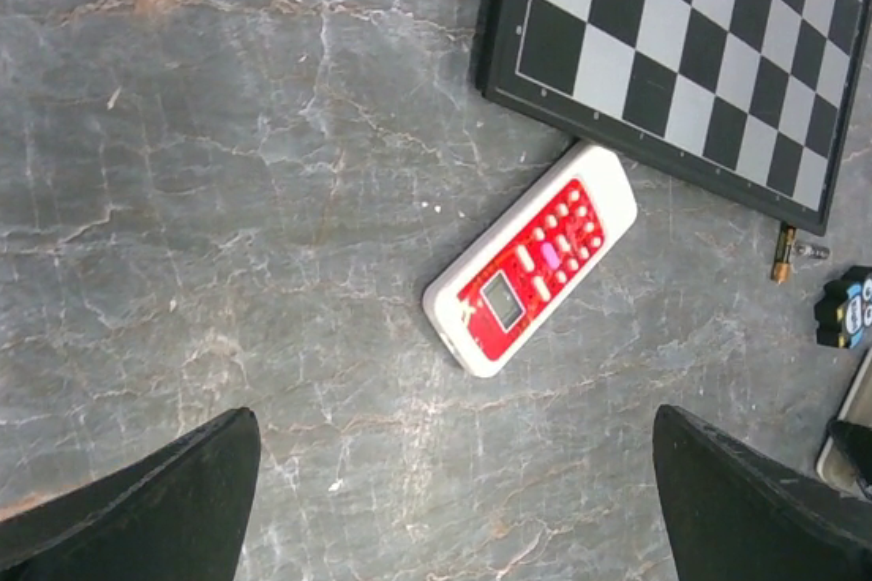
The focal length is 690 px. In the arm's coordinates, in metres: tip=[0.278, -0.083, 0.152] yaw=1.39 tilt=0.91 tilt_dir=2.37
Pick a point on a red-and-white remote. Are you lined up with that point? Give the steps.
Red-and-white remote: at (504, 284)
Going straight down, the gripper lands at: (236, 334)
Error right in the image ≈ 0.121 m
Error up in the image ≈ 0.014 m
Image right, in the arm's axes = (cos(yaw), sin(yaw)) = (cos(1.39), sin(1.39)) = (0.180, 0.984)
Image up, in the arm's axes = (-sin(yaw), cos(yaw)) = (-0.984, 0.180)
Move = error right * image right + error up * image up = 0.121 * (0.180, 0.984) + 0.014 * (-0.984, 0.180) = (0.008, 0.122) m
Target = tip + move = (0.278, -0.083) + (0.008, 0.122) = (0.286, 0.039) m
Length of the move = sqrt(0.008^2 + 0.122^2) = 0.122 m
Lined up (within 0.02 m)? 0.122 >= 0.02, so no
